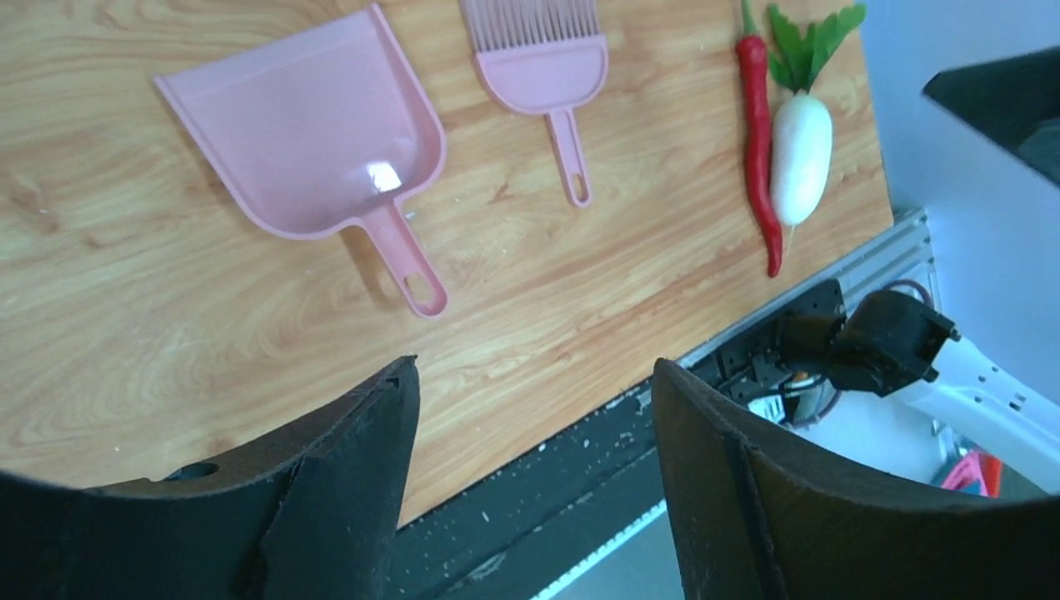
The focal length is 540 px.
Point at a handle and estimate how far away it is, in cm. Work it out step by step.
Pixel: (388, 230)
Opposite edges: (376, 209), (437, 315)
Span in pixels = sqrt((437 - 376)^2 + (315 - 209)^2) = 122 px
Actual span: about 8.9 cm
Depth = focal length * actual span / span in pixels = 540 * 8.9 / 122 = 39.4 cm
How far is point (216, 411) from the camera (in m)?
0.34
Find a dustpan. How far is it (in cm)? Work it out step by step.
Pixel: (306, 115)
Opposite edges: (252, 220), (438, 120)
Span in pixels = sqrt((438 - 252)^2 + (220 - 120)^2) = 211 px
Actual span: about 14.0 cm
Depth = focal length * actual span / span in pixels = 540 * 14.0 / 211 = 35.8 cm
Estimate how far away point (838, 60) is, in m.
0.61
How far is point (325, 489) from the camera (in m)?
0.08
